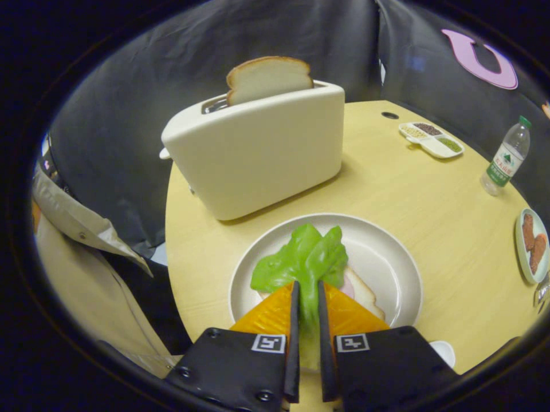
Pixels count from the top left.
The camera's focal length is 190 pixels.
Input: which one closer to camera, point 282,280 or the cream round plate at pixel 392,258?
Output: Point 282,280
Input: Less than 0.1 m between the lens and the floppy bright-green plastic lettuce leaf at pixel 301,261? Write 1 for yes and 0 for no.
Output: 0
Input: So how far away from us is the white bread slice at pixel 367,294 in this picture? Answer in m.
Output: 0.149 m
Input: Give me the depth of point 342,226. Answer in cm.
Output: 20.2 cm
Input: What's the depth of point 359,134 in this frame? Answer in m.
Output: 0.365 m
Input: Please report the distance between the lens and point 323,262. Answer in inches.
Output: 5.8 in
